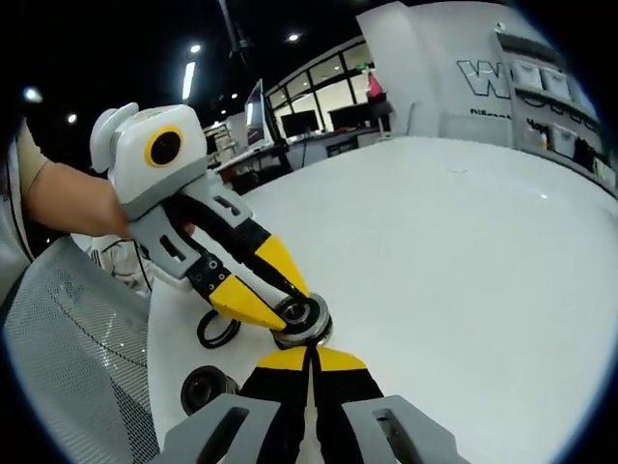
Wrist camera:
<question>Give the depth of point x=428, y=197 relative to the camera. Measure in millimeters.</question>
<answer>257</answer>
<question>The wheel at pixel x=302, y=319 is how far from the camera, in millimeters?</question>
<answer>123</answer>
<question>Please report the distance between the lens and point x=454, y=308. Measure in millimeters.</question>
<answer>112</answer>
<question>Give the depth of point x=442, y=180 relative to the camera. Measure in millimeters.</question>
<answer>300</answer>
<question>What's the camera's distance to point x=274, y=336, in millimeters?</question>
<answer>122</answer>
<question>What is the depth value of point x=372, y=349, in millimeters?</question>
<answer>111</answer>
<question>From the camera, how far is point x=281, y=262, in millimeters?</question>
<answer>134</answer>
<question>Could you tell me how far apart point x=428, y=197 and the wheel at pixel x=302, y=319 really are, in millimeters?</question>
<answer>250</answer>
